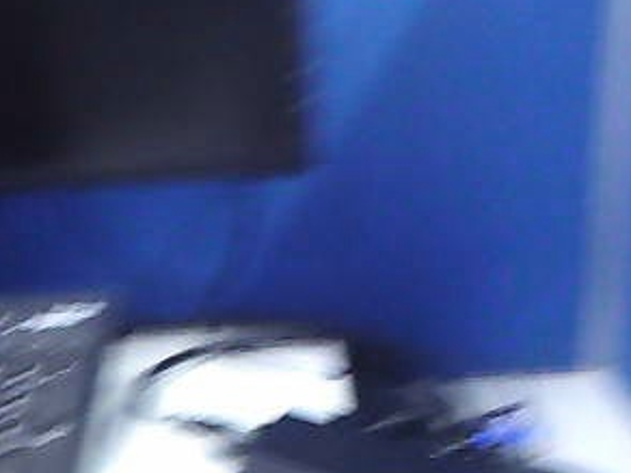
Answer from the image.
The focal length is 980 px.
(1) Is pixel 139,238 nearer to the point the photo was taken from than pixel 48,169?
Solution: no
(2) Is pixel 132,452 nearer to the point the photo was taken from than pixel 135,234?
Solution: yes
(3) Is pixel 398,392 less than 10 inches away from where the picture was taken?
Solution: no
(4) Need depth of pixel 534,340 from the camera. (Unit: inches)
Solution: Approximately 27.2 inches.
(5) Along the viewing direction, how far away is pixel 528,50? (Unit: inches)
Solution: Around 24.7 inches.
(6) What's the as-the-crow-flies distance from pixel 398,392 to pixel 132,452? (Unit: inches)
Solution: Roughly 8.4 inches in a straight line.
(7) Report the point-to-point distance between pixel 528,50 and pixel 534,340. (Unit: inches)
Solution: It comes to 7.9 inches.
